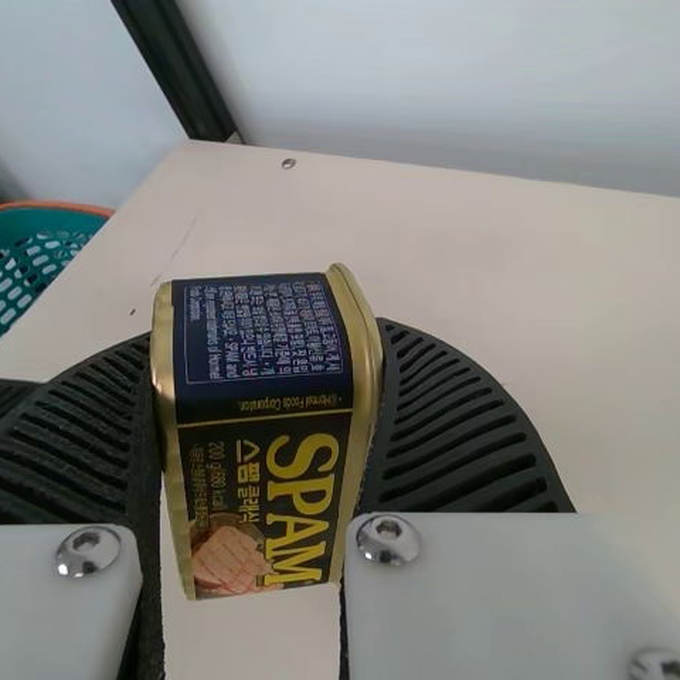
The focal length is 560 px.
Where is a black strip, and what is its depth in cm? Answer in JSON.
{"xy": [156, 24], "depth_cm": 53.3}
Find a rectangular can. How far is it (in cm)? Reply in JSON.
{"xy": [267, 361], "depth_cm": 10.9}
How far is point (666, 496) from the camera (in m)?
0.282
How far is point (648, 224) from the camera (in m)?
0.383
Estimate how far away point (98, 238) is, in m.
0.585
